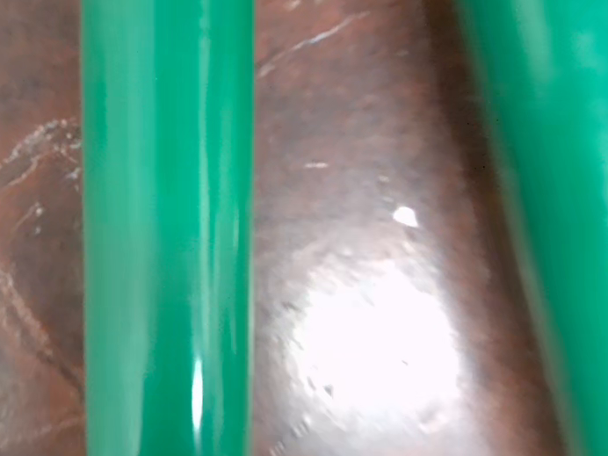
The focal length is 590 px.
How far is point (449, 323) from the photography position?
120mm

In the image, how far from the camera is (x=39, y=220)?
0.096 metres

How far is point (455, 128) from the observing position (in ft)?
0.367

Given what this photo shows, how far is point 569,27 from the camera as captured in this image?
85 mm

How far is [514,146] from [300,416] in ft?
0.193

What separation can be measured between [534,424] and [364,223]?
5.2cm

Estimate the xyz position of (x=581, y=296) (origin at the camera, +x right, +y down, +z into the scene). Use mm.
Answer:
(38, 9, 97)

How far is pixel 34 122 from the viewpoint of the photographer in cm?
9.3

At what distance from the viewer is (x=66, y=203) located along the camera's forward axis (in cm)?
9.7

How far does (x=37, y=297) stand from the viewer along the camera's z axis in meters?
0.099

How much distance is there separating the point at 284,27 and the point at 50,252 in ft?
0.179

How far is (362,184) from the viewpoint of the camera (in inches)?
4.33

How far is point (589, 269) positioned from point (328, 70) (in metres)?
0.047

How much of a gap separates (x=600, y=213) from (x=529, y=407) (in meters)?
0.050

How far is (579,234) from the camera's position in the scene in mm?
94

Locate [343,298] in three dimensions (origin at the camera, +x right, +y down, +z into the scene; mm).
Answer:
(6, 12, 114)

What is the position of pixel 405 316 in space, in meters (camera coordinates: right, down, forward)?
(0.017, 0.015, 0.118)
